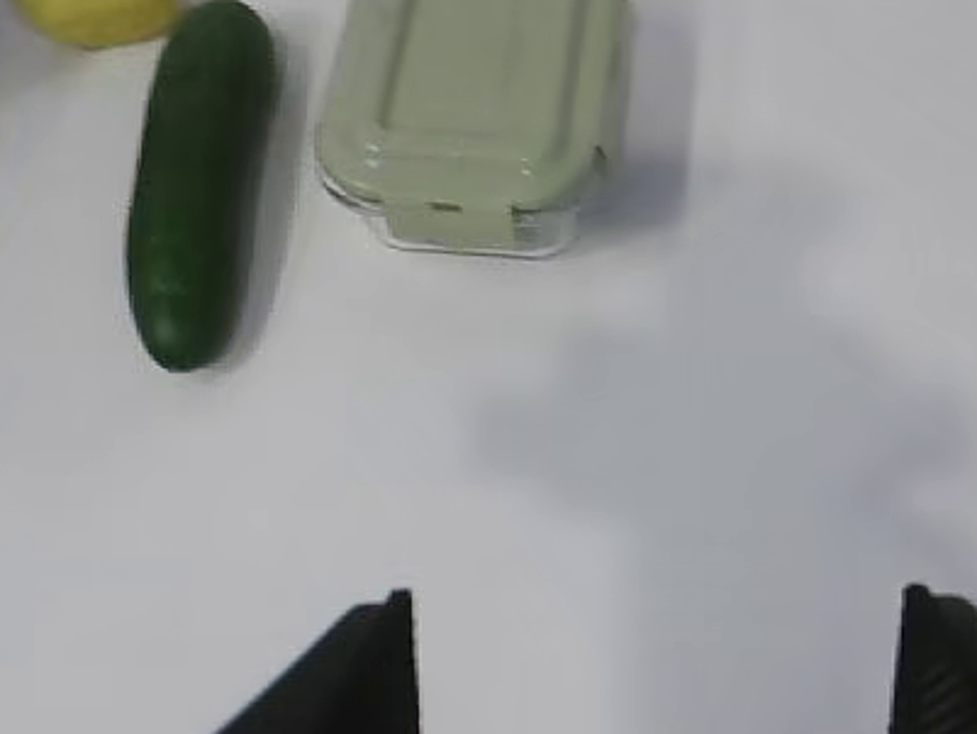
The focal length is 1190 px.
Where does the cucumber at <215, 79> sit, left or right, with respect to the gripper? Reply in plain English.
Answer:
With the gripper as reference, the cucumber at <215, 79> sits to the left.
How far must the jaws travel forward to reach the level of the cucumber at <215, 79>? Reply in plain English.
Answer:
Counting only the direction the gripper points, the cucumber at <215, 79> is ahead of the jaw tips by 15.1 in.
